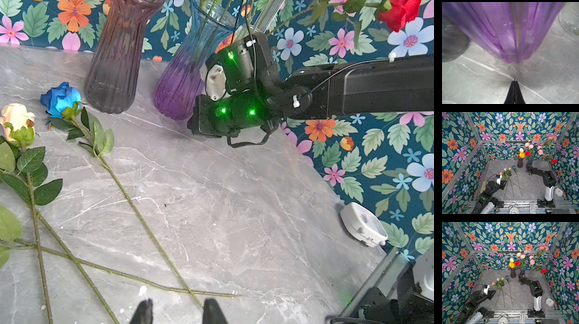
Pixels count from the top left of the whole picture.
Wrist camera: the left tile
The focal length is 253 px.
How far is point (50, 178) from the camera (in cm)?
38.7
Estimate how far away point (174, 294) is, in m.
0.360
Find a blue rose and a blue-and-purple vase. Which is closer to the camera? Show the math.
Blue rose: at (61, 97), depth ≈ 41.4 cm
Blue-and-purple vase: at (181, 85), depth ≈ 55.5 cm
Comparison: 41.4 < 55.5
Closer: blue rose
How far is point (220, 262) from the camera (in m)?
0.423
